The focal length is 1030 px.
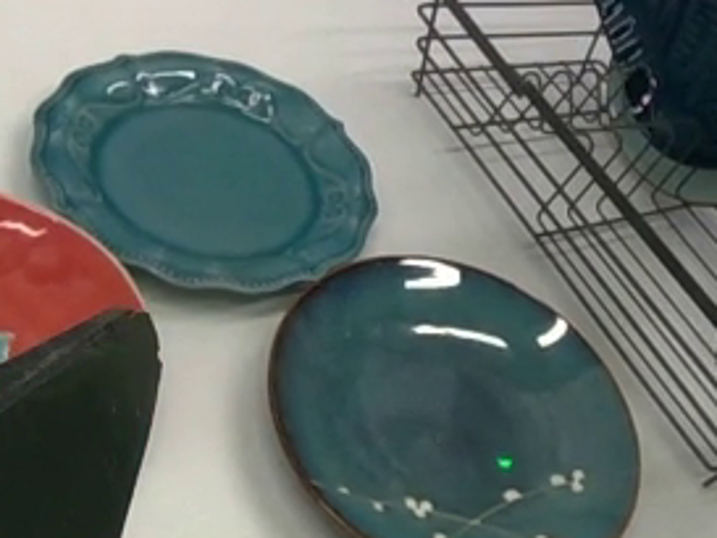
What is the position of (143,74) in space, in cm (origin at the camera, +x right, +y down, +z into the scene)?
(-13.4, -12.4, 66.3)

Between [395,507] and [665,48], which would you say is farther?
[665,48]

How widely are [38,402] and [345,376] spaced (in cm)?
44.5

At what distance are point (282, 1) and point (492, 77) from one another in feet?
0.582

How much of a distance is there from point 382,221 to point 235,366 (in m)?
0.160

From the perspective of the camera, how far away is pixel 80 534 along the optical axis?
0.422ft

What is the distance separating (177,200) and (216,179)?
0.032 meters

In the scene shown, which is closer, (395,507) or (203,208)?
(395,507)

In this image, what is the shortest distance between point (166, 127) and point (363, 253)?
0.480 feet

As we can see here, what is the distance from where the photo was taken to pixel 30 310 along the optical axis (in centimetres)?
52.7

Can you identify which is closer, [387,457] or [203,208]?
[387,457]

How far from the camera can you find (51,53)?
2.217 ft

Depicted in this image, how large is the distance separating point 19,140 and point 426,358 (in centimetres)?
26.7

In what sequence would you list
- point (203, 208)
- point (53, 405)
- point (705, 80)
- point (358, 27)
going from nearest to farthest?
point (53, 405) < point (203, 208) < point (705, 80) < point (358, 27)

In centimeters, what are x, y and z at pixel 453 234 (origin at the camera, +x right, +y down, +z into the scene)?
(6.4, -2.3, 68.0)

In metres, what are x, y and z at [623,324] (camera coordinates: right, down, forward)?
(0.177, 0.037, 0.674)

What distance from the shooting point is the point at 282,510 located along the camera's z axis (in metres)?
0.508

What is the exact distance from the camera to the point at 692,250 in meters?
0.758

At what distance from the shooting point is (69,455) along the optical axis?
0.125m

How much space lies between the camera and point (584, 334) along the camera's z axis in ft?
2.153

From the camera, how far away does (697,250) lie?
0.759 metres

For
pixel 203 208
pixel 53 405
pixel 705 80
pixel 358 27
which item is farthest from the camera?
pixel 358 27

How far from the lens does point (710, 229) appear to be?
785mm
